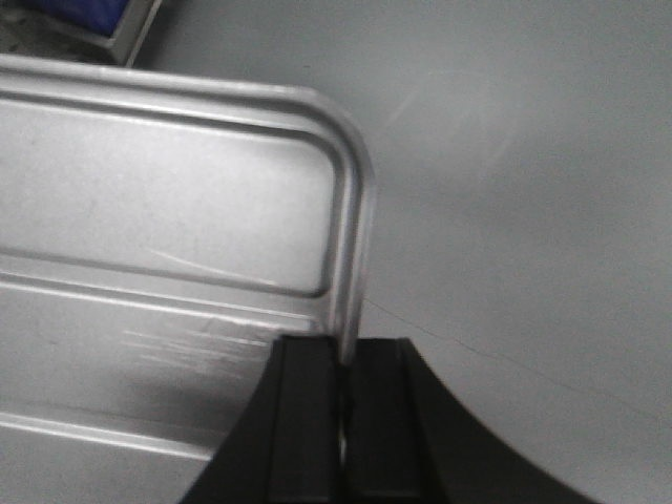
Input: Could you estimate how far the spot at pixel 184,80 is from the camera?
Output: 0.119 metres.
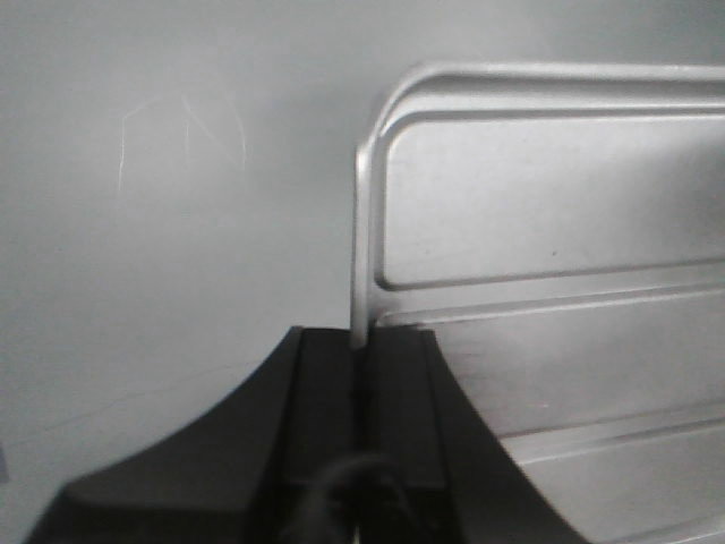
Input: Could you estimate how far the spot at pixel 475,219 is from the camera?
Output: 0.136 metres.
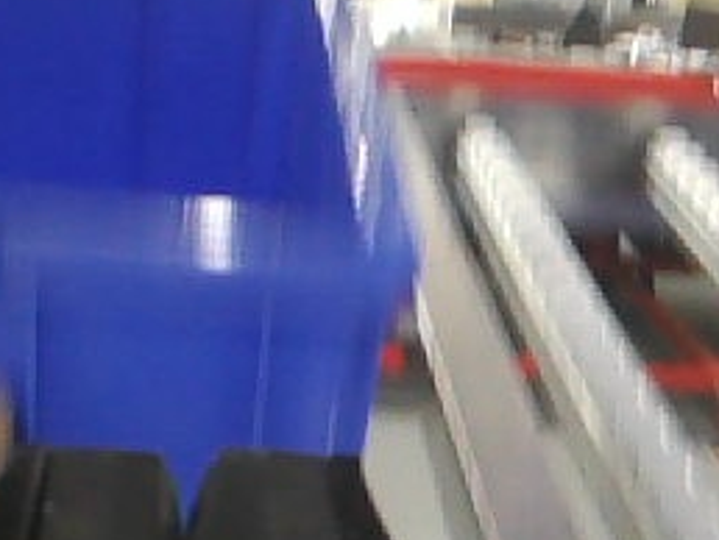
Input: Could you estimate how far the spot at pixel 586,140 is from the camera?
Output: 1.159 metres.
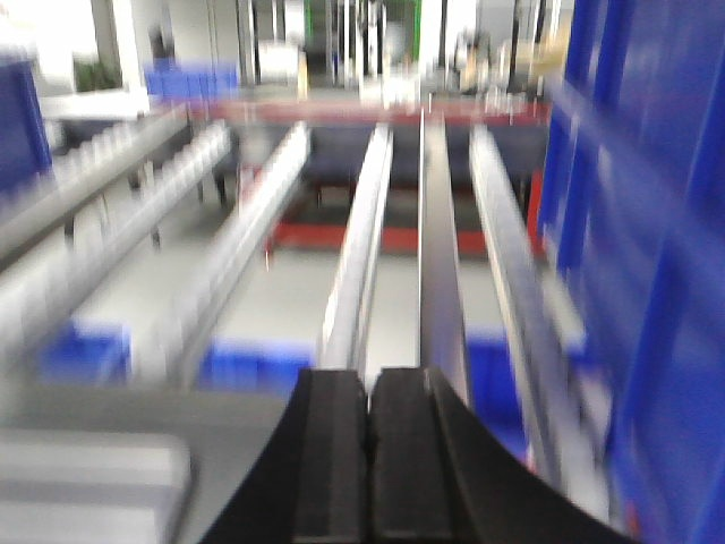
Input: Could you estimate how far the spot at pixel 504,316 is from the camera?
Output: 0.507 metres.
